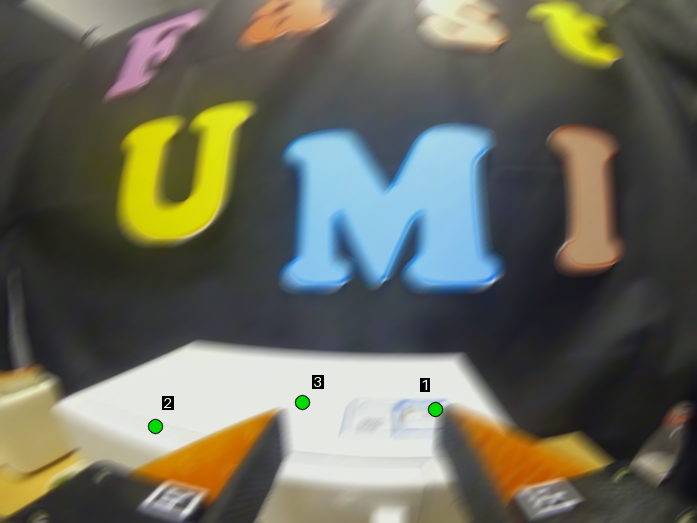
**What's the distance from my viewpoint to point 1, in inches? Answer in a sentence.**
Point 1 lies at roughly 10.5 inches from the camera.

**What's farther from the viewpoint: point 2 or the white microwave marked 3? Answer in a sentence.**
Of the pair point 2 and the white microwave marked 3, the one farther out is the white microwave marked 3.

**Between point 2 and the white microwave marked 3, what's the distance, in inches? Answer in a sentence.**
The distance from point 2 to the white microwave marked 3 is 5.3 inches.

